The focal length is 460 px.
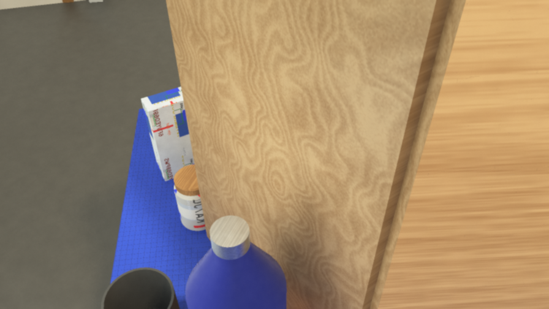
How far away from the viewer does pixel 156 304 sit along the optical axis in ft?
2.06

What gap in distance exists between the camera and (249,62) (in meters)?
0.37

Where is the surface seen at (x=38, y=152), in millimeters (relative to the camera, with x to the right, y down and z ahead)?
(-1102, -7, 2152)

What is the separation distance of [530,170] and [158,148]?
0.61 metres

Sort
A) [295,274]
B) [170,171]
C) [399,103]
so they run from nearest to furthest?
1. [399,103]
2. [295,274]
3. [170,171]

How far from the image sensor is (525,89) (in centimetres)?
22.0

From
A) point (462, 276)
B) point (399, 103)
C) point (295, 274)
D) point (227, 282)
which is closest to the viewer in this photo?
point (399, 103)

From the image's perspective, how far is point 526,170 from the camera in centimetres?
25.9

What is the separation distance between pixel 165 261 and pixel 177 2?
0.41 m

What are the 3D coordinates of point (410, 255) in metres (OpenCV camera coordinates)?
(0.091, 0.068, 0.309)

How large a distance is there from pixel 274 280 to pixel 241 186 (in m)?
0.14

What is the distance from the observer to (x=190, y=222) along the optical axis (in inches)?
28.24

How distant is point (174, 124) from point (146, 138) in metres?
0.18

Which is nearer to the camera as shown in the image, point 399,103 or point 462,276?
point 399,103

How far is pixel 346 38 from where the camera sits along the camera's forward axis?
0.842 feet

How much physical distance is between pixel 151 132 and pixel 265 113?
0.43 metres

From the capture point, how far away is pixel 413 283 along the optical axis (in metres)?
0.33

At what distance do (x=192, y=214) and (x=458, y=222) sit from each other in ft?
1.58

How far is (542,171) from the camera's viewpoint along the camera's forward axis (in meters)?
0.26

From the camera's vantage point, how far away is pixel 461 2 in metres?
0.19

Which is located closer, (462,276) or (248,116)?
(462,276)

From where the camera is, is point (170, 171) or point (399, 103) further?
point (170, 171)

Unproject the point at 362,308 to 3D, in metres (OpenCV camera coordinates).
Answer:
(0.071, 0.125, 0.374)
